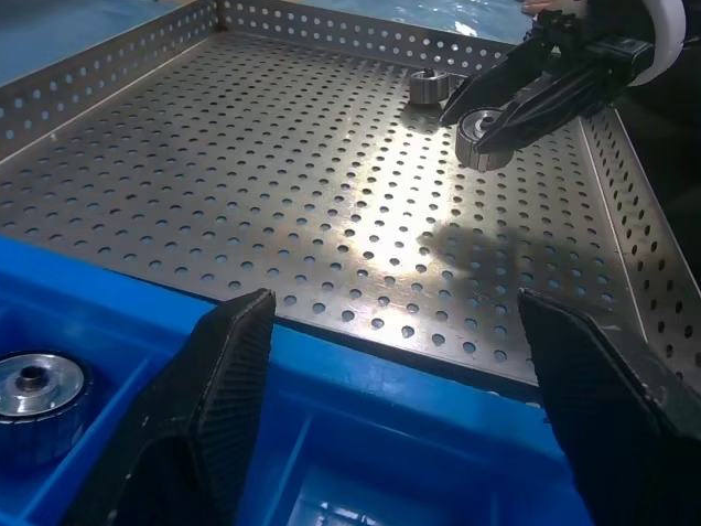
Operator: Quick check: how far is the spot at pixel (613, 96) from the spot at pixel (403, 352)?
A. 11.6 centimetres B. 18.7 centimetres
Robot: B. 18.7 centimetres
Operator: Quick check: how far is the spot at pixel (444, 160) from the spot at pixel (396, 210)?
A. 8.4 centimetres B. 5.5 centimetres C. 3.6 centimetres D. 2.4 centimetres
Robot: A. 8.4 centimetres
Operator: Quick check: how far is the spot at pixel (574, 236) from the spot at pixel (288, 192)?
A. 9.6 centimetres B. 2.4 centimetres C. 19.3 centimetres D. 4.8 centimetres
Robot: C. 19.3 centimetres
